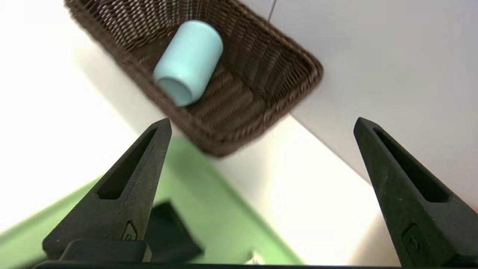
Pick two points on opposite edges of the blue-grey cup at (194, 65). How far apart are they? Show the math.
Actual span ≈ 6.7 cm
Edges: (166, 49), (211, 76)
Span in the image = sqrt((211 - 166)^2 + (76 - 49)^2) = 52 px
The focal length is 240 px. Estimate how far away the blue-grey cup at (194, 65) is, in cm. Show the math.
Depth = focal length * actual span / span in the image = 240 * 6.7 / 52 = 30.9 cm
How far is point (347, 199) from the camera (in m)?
0.333
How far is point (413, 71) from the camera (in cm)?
24.4
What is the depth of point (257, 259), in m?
0.254
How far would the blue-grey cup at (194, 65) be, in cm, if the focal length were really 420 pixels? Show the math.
Depth = focal length * actual span / span in the image = 420 * 6.7 / 52 = 54.1 cm
